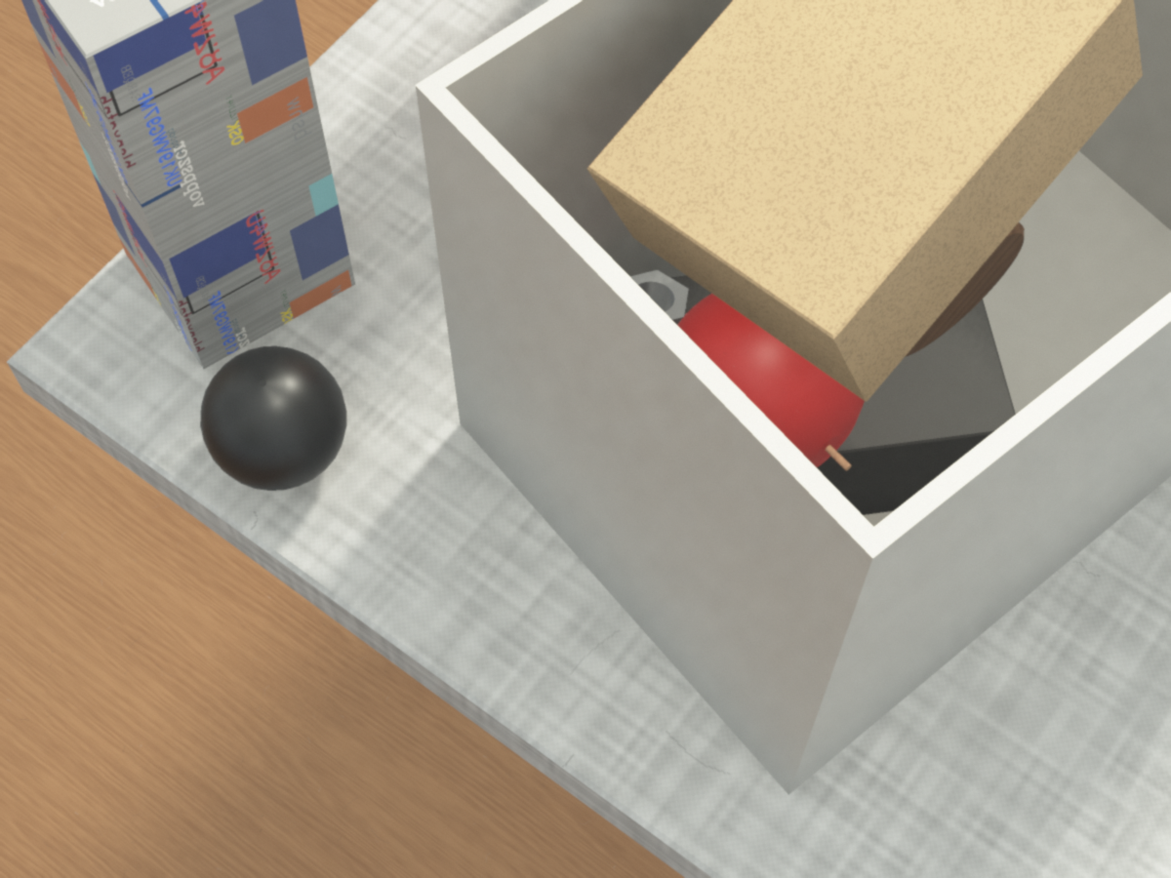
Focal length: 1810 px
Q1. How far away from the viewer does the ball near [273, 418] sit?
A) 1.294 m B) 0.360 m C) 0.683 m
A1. C

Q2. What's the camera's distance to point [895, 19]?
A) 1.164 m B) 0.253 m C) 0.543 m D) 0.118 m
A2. C

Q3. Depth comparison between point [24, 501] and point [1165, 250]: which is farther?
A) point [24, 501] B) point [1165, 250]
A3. A

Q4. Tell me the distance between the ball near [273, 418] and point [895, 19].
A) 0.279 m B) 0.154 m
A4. A

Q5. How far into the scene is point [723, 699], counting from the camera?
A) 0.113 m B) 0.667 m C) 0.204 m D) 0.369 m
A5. B

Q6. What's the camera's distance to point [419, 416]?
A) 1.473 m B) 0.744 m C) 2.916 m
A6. B

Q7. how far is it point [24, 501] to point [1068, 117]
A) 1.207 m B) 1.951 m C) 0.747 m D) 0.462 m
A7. A

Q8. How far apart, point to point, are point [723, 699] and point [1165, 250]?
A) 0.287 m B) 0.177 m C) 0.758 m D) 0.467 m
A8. A

